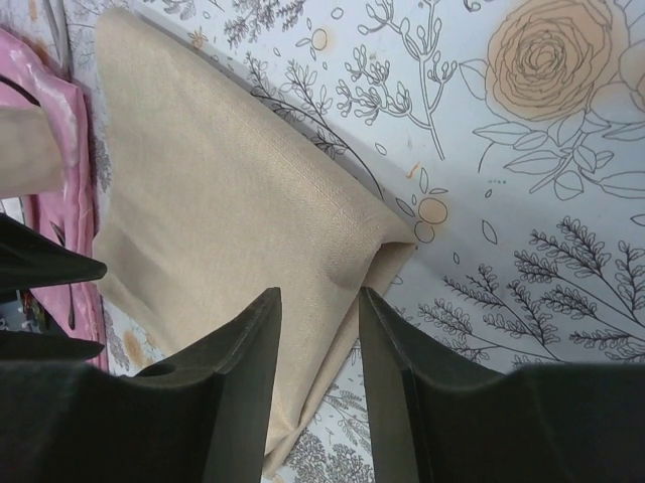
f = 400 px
Depth order question: does the spot at pixel [461, 118] come after the spot at pixel [617, 206] going away from the camera? True or false? True.
